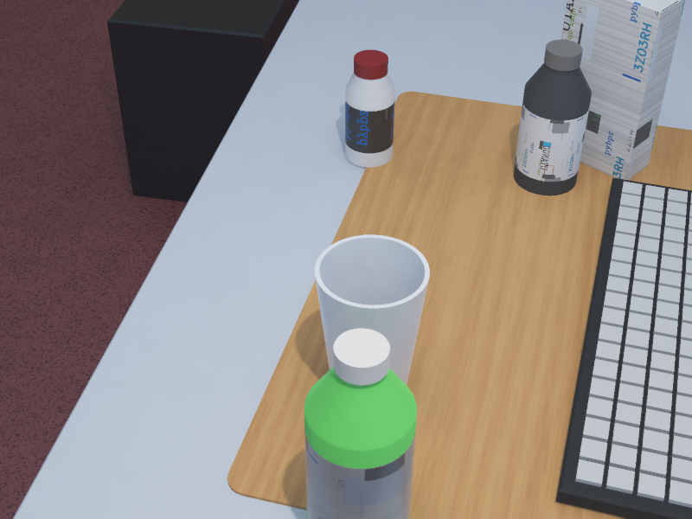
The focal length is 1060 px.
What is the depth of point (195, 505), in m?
0.667
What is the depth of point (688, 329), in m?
0.767
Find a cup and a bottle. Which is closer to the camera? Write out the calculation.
Cup: pixel (373, 283), depth ≈ 72.3 cm
Bottle: pixel (553, 122), depth ≈ 87.9 cm
Comparison: 72.3 < 87.9
Closer to the camera: cup
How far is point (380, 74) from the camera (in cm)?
90.9
